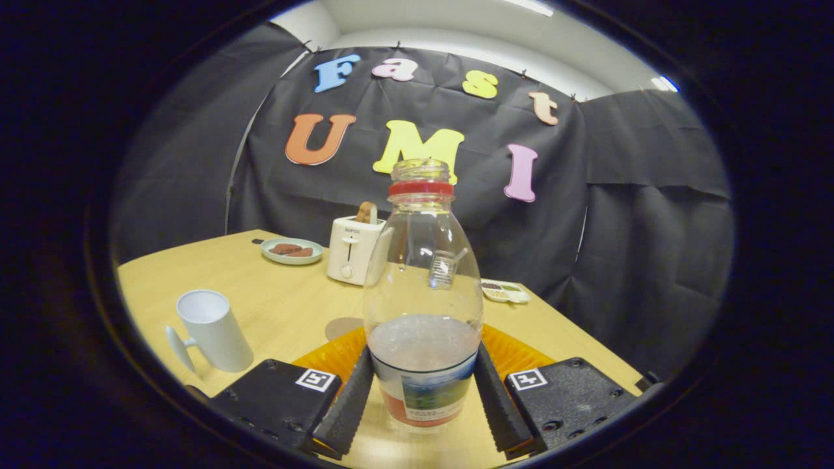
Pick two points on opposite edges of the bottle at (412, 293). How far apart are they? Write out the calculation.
Actual size ≈ 5.7 cm
Edges: (364, 293), (481, 293)
Apparent size = 481 - 364 = 117 px
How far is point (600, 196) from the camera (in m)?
0.773
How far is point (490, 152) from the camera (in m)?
0.826
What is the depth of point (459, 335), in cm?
9.0
